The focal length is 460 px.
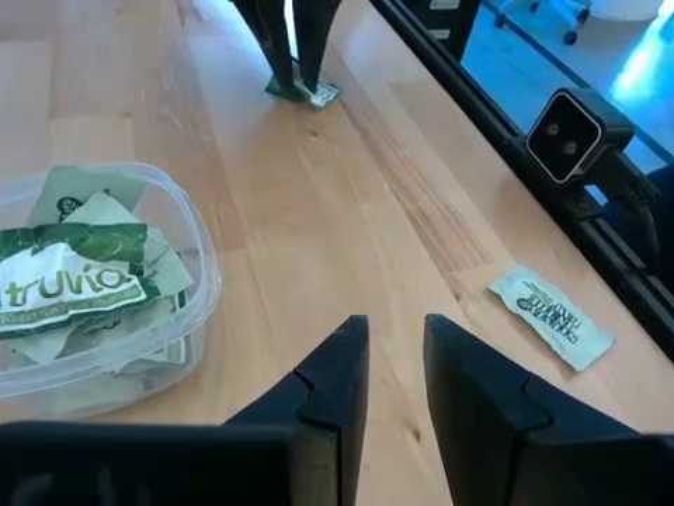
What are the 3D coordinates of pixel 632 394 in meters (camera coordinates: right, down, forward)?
(0.138, 0.066, 0.208)

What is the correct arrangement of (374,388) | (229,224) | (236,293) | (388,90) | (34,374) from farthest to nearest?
(388,90)
(229,224)
(236,293)
(374,388)
(34,374)

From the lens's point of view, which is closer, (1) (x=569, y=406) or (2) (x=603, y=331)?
(1) (x=569, y=406)

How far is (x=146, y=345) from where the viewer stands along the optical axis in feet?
0.469

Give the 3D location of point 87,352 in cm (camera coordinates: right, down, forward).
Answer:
(-7.7, 3.1, 13.9)

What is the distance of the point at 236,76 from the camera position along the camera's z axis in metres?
0.338

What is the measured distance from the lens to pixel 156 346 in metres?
0.144

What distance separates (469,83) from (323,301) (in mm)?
247

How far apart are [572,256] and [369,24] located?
0.950ft

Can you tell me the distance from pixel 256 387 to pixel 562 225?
209 mm

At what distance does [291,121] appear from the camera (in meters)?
0.310

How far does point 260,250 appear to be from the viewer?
0.235 metres

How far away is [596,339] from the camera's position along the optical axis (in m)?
0.223

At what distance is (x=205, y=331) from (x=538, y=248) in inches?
7.44

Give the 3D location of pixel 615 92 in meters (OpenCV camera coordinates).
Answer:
(1.434, -0.828, 2.313)

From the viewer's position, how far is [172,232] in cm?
18.1

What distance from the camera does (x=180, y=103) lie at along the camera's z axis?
307 mm

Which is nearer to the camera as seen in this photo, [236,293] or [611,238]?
[236,293]

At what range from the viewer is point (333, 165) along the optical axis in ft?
0.939

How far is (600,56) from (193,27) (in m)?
2.882

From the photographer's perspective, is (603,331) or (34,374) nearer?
(34,374)

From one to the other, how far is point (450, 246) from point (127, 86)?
24.2 cm

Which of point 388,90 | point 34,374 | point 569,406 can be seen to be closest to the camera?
point 569,406
